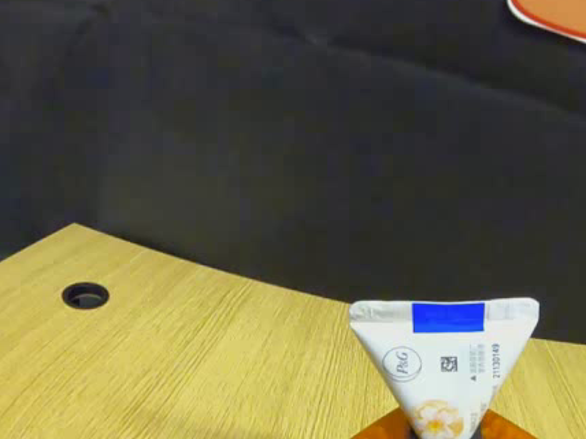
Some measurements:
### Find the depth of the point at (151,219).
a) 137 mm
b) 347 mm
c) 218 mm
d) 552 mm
d)

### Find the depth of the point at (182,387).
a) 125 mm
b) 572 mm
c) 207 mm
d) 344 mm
d)

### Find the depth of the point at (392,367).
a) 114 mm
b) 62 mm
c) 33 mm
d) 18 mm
a)

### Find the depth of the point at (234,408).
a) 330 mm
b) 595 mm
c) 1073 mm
a)

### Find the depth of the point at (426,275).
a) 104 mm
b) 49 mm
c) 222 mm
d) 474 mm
d)

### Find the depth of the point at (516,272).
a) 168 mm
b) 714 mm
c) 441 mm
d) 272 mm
c)

